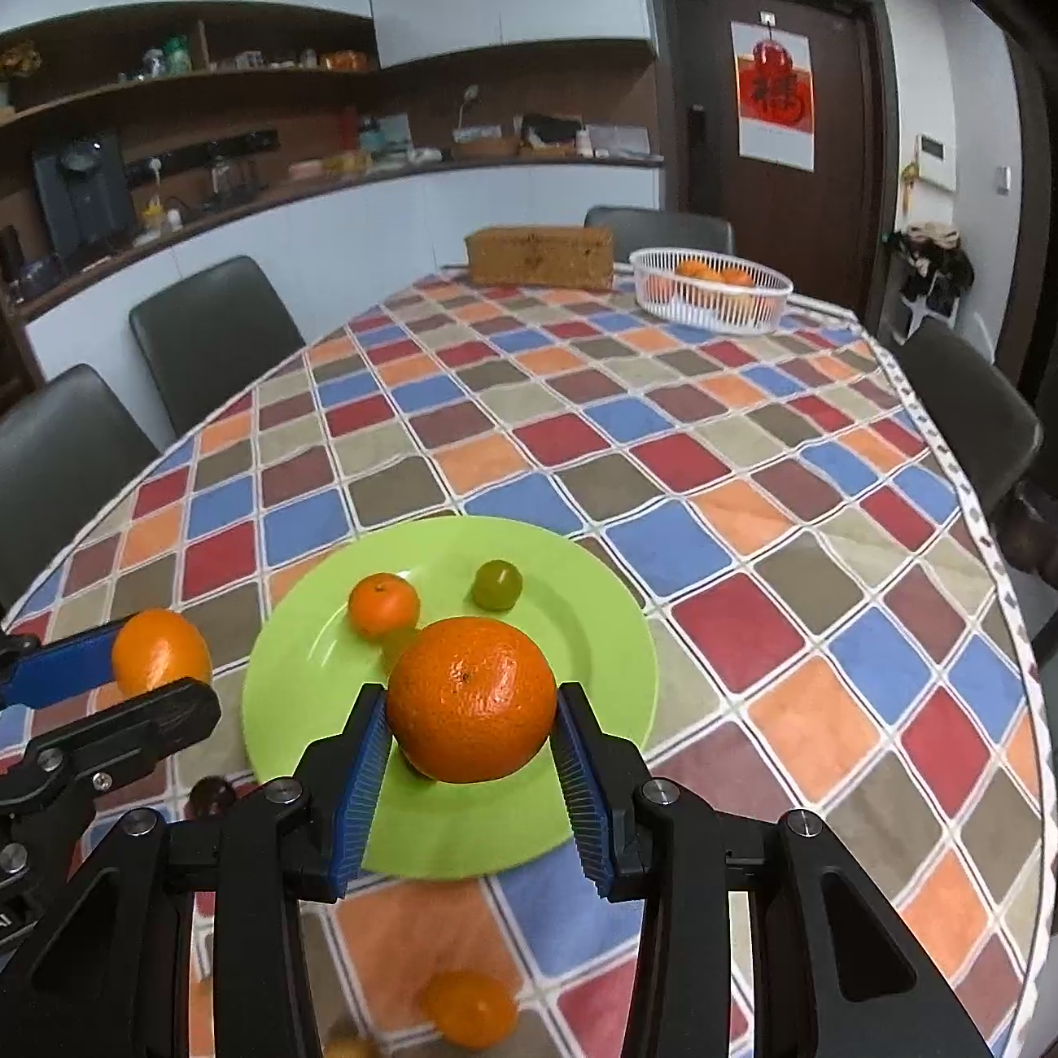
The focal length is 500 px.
**Question:** On a crowded shelf, which would be easier to squeeze into a gap, the woven box at pixel [501, 255] or the round orange at pixel [469, 692]? Return JSON.
**Answer:** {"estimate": "the round orange"}

**Question:** Suppose the right side of the image were blacked out. Would the part of the green plate at pixel [307, 670] be hidden? Return JSON.
**Answer:** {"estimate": "no"}

**Question:** If this photo were flipped vertically, which side would the green plate at pixel [307, 670] be on, left or right? Return JSON.
**Answer:** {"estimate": "left"}

